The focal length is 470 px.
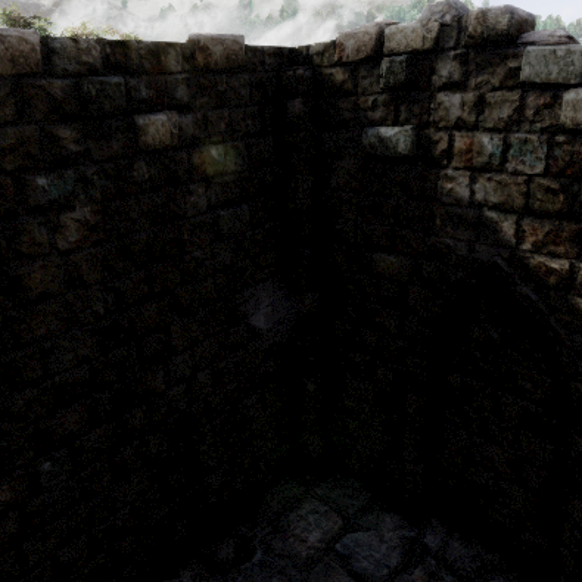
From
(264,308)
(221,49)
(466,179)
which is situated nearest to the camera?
(221,49)

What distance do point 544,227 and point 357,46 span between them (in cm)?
307

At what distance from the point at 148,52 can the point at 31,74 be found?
4.31 feet

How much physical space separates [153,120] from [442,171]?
3.44 m

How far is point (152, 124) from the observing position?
470cm

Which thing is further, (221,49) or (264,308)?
(264,308)

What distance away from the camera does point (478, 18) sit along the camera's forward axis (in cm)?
487

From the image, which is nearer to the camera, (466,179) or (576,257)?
(576,257)

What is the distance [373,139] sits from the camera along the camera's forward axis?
19.7 feet

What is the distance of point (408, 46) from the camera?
542 centimetres

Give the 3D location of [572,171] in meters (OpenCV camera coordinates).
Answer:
(2.80, -1.25, 4.96)

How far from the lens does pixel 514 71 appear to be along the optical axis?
4.93 meters

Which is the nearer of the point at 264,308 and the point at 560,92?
the point at 560,92

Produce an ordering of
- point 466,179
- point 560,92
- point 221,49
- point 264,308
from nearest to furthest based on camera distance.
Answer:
point 560,92 → point 221,49 → point 466,179 → point 264,308

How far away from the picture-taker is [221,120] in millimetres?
5545

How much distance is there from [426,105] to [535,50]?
121 centimetres

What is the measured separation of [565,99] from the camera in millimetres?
4726

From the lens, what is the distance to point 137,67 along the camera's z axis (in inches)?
175

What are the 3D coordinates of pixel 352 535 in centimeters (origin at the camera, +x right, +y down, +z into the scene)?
(82, 342, 750)

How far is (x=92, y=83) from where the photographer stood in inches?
158

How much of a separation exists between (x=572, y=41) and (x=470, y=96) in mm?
1008

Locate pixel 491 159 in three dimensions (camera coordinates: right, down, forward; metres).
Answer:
(2.20, -1.51, 5.36)

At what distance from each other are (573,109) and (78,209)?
16.2ft
